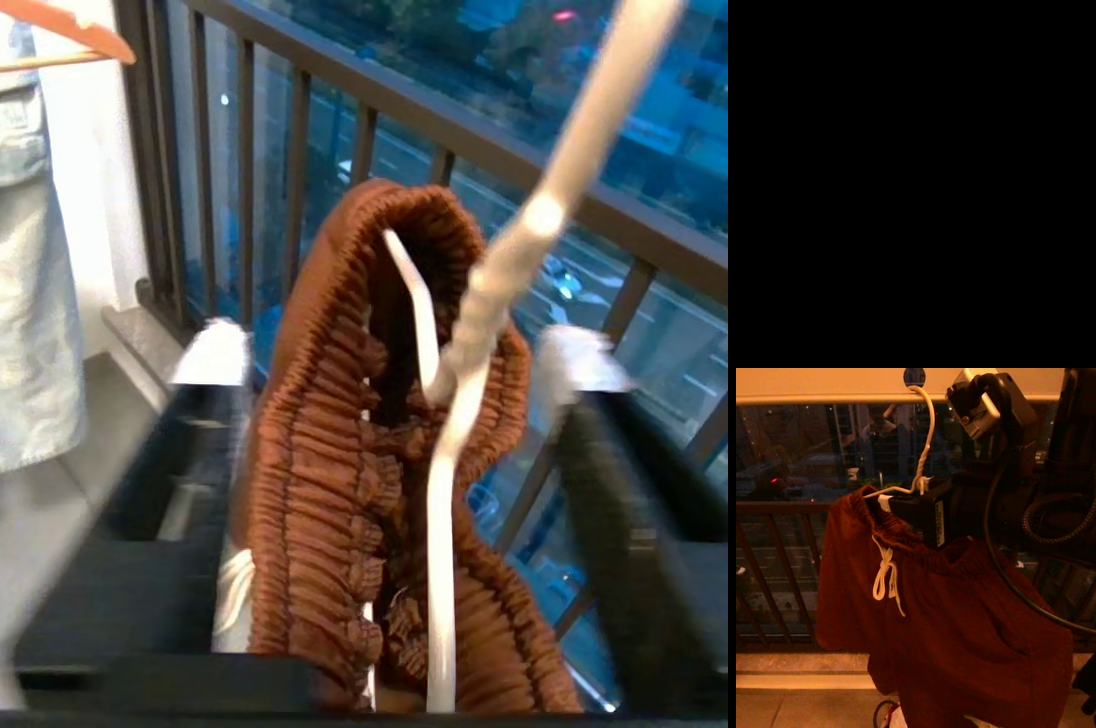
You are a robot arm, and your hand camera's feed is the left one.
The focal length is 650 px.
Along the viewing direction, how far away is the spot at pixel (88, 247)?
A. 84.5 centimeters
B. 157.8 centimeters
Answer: B.
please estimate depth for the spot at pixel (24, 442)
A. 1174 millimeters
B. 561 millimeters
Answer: A.
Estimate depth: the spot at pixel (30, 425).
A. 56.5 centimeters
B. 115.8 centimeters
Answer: B.
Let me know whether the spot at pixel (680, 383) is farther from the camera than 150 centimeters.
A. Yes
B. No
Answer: B.
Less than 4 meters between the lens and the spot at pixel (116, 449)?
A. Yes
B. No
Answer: A.
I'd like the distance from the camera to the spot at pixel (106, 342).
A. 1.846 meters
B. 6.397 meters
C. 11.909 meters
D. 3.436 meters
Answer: A.
